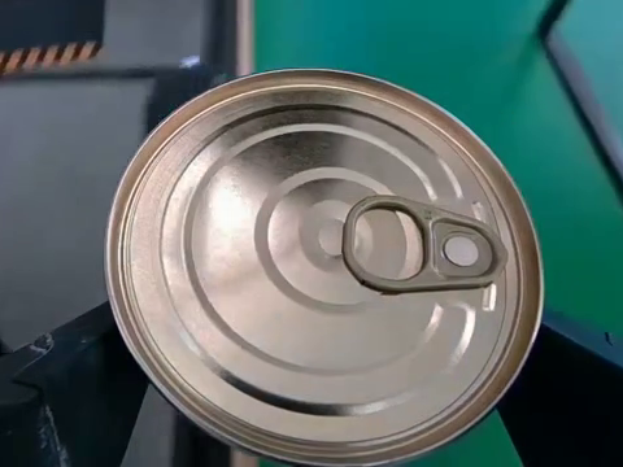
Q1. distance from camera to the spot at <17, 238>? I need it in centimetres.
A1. 18.6 centimetres

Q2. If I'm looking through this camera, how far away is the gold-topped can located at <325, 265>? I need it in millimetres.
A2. 83 millimetres

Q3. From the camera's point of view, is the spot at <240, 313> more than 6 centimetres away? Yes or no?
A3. yes

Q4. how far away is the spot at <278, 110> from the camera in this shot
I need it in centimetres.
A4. 9.2 centimetres

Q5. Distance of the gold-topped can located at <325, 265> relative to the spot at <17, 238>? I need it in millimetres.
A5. 174 millimetres

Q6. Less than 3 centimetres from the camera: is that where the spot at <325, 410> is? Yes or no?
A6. no

